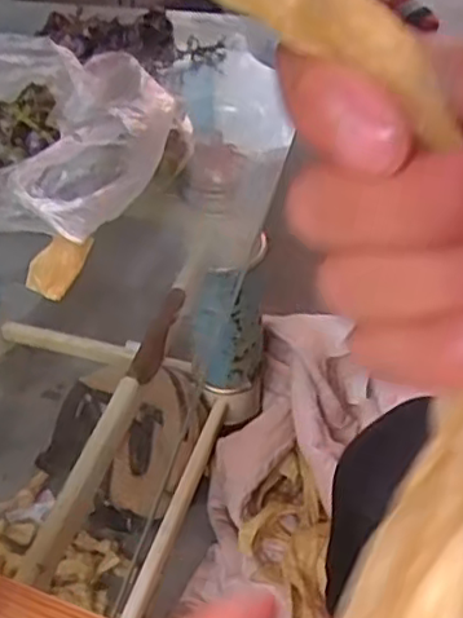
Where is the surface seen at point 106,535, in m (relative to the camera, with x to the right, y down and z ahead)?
(-0.141, 0.256, 0.827)

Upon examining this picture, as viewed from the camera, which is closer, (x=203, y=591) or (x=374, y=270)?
(x=374, y=270)

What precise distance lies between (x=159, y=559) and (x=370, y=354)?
62.1 centimetres

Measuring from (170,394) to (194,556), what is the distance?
0.186 metres

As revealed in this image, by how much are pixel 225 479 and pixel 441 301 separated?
26.91 inches

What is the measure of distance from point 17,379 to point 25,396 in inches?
0.97

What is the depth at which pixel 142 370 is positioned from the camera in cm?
55.3

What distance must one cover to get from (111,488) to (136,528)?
54 millimetres

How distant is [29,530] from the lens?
2.740 ft

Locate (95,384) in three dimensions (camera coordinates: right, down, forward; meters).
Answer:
(-0.158, 0.087, 0.862)

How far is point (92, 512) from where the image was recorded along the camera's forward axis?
0.823 m

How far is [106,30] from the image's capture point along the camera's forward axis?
28.47 inches

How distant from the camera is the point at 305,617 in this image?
71.2cm

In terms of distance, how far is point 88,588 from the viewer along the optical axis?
768mm

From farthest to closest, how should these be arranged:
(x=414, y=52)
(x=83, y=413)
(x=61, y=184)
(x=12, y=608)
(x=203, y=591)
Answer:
(x=83, y=413) → (x=203, y=591) → (x=61, y=184) → (x=12, y=608) → (x=414, y=52)

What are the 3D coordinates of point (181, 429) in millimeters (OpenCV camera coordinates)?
(-54, 132, 813)

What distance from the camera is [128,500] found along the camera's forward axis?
826mm

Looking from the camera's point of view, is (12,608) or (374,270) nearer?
(374,270)

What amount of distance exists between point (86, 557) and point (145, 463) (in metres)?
0.135

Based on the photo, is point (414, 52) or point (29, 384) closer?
point (414, 52)

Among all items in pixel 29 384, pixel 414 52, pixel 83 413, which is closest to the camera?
pixel 414 52

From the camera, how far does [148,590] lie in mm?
720

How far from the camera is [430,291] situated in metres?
0.154
